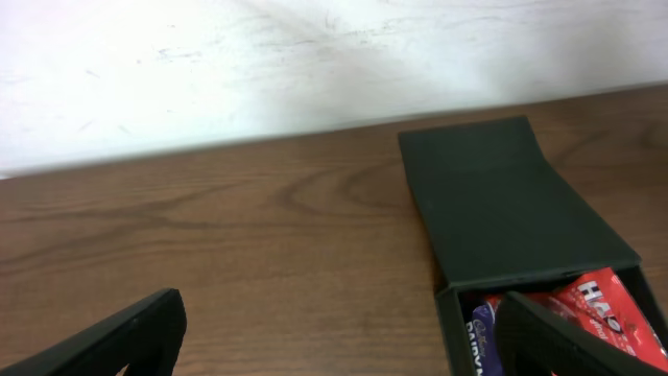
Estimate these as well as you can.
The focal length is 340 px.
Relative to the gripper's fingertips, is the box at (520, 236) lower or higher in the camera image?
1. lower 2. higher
2
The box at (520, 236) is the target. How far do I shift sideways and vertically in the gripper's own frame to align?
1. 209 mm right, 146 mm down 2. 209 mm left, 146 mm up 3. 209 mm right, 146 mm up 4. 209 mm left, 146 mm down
1
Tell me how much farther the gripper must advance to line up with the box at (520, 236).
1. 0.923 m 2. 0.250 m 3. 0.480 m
2
